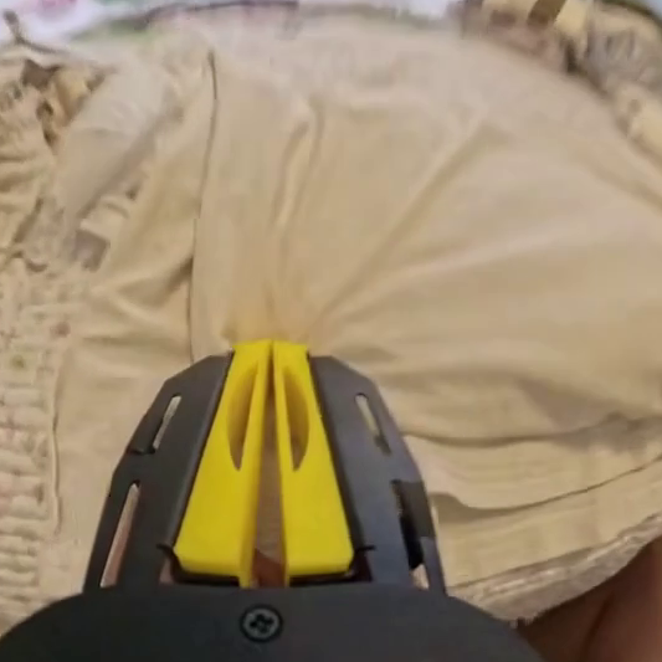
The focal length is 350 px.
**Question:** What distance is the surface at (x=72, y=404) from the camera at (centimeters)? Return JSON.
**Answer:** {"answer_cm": 12.3}

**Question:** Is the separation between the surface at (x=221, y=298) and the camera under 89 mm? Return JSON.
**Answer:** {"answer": false}

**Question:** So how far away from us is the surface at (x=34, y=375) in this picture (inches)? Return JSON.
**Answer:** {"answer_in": 4.8}

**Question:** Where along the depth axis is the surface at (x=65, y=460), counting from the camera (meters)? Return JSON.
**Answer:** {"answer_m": 0.114}

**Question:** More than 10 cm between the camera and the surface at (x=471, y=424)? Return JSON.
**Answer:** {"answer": true}

